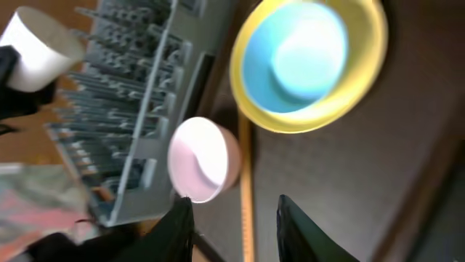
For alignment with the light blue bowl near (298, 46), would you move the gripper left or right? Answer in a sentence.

The lateral correction needed for the light blue bowl near (298, 46) is to the right.

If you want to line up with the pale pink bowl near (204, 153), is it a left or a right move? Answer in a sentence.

To bring the tool in line with the pale pink bowl near (204, 153), nudge it left.

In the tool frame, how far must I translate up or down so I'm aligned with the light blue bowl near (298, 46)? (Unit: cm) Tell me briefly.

Move 4.5 centimeters up.

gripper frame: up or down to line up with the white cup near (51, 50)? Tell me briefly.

It's up.

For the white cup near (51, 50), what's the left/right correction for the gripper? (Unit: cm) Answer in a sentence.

I need to move sideways to line up with the white cup near (51, 50), and the move is 20.1 centimeters to the left.

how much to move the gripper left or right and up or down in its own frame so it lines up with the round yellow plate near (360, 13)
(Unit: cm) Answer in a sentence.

The gripper should go 13.3 centimeters to the right and 8.0 centimeters up.

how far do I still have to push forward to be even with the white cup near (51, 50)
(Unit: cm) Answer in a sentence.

The axial distance from the jaws to the white cup near (51, 50) is 20.0 centimeters.

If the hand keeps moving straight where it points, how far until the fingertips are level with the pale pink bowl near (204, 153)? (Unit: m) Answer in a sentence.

Looking down the gripper's axis, the fingertips are behind the pale pink bowl near (204, 153) by 0.255 meters.

